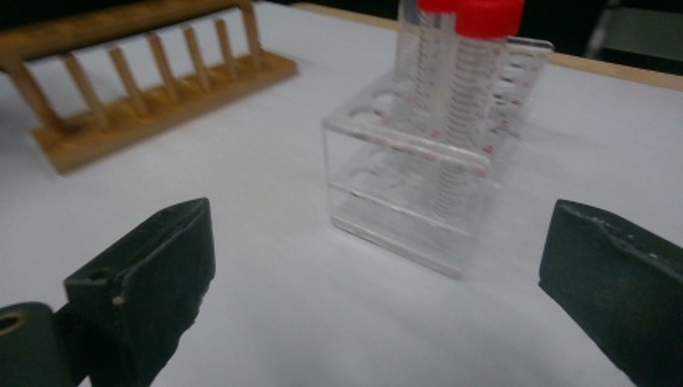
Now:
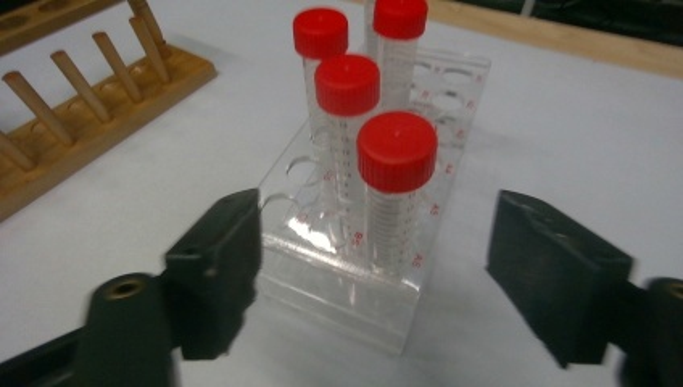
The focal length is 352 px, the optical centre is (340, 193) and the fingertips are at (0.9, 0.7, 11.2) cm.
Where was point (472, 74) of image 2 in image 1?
[534, 56]
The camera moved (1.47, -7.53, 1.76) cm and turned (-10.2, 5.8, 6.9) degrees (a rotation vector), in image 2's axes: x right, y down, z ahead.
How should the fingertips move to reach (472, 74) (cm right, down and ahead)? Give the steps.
Same point in image 1: (534, 56)
Lens distortion: small
With the camera's turn undone = (534, 56) rotated by (10.2, -5.8, -6.9) degrees = (484, -35)
Parallax in y = -35 - 74 = -109 px
Pixels from centre = -35 - 193 = -228 px
Depth = (focal length * move down - pixels from centre * move ahead) / parallax = (352 * (-7.53) - (-228) * 1.76) / (-109) = (-2650.56 - (-401.28)) / (-109) = -2249.28 / (-109) = 20.6 cm
Right of the camera = (x - centre x) * depth / focal length = (472 - 340) * 20.6 / 352 = 7.7 cm
Down from the camera = (y - centre y) * depth / focal length = (74 - 193) * 20.6 / 352 = -7.0 cm
From the fingertips = (right, down, depth) - fingertips = (7.7, -7.0, 20.6) - (0.9, 0.7, 11.2) = (6.8, -7.7, 9.4) cm
If I closed now, would that point be between the fingertips? no
